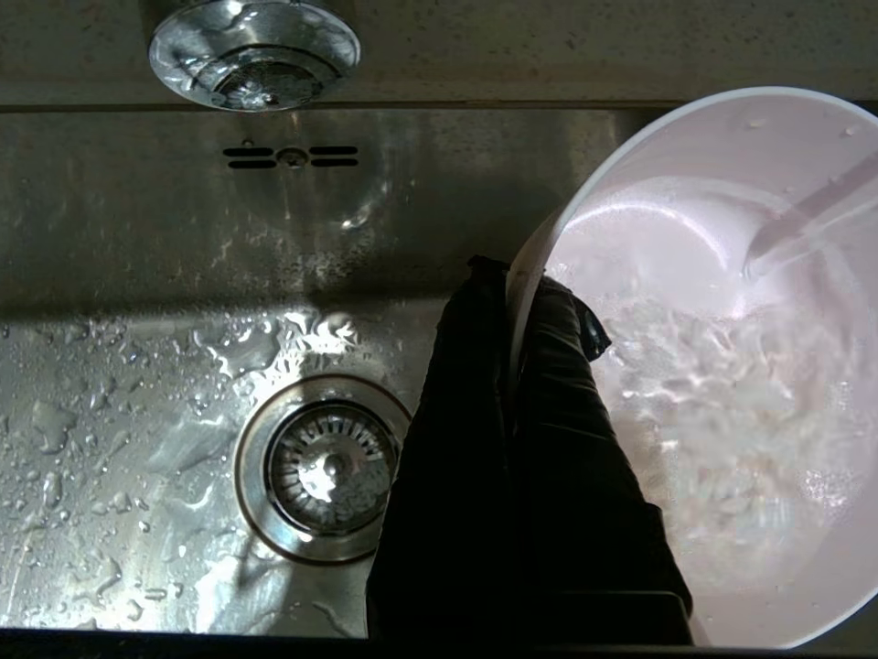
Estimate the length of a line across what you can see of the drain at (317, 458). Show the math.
Physical span ≈ 11.5 cm
Edges: (292, 555), (339, 376)
Span in the image = √((339 - 292)² + (555 - 376)²) = 185 px
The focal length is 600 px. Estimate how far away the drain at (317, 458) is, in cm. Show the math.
Depth = focal length × physical span / span in the image = 600 × 11.5 / 185 = 37.3 cm
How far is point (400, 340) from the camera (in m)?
0.401
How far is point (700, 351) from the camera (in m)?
0.175
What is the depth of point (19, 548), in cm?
34.9
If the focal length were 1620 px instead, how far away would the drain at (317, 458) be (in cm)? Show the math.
Depth = focal length × physical span / span in the image = 1620 × 11.5 / 185 = 100.7 cm
